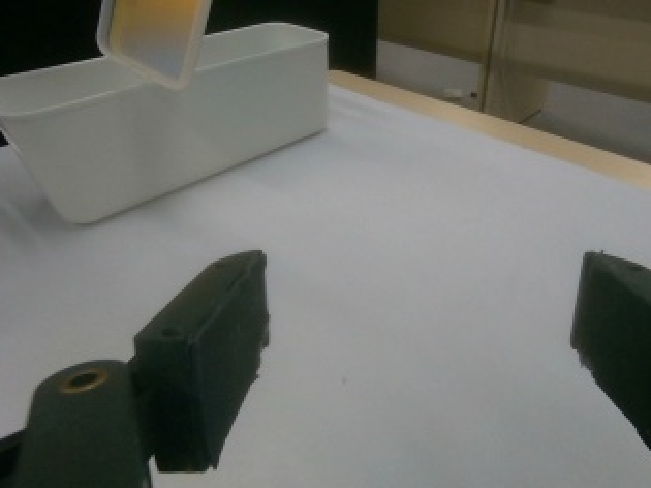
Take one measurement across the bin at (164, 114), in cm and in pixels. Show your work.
Actual span ≈ 25.4 cm
Opposite edges: (20, 155), (326, 92)
Apparent span = √((326 − 20)² + (155 − 92)²) = 312 px
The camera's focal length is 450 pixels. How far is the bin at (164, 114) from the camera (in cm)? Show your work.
Distance = focal length × actual span ÷ apparent span = 450 × 25.4 ÷ 312 = 36.6 cm
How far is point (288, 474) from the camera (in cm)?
20.0
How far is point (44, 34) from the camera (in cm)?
69.5
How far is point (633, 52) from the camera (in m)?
1.439
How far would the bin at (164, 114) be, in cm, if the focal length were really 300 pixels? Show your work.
Distance = focal length × actual span ÷ apparent span = 300 × 25.4 ÷ 312 = 24.4 cm
